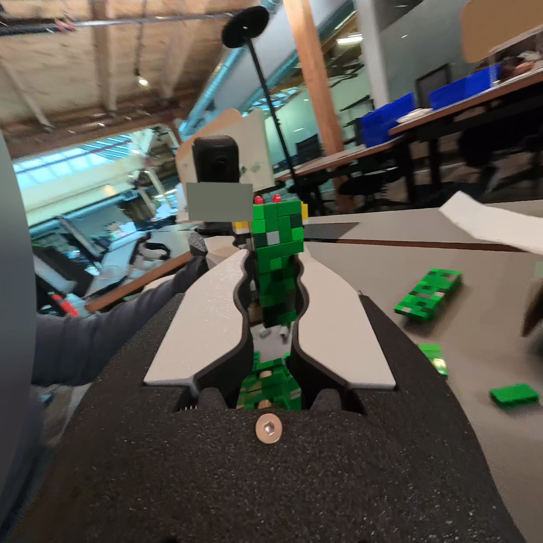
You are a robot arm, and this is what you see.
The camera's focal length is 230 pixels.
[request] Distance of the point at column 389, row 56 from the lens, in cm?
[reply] Around 300.3 centimeters.
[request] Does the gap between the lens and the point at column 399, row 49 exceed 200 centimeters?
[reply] Yes.
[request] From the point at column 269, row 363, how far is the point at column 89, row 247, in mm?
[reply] Around 1753 millimeters.
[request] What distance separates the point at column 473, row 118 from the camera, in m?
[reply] Around 1.179 meters.
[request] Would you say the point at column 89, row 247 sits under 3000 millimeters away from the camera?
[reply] Yes.
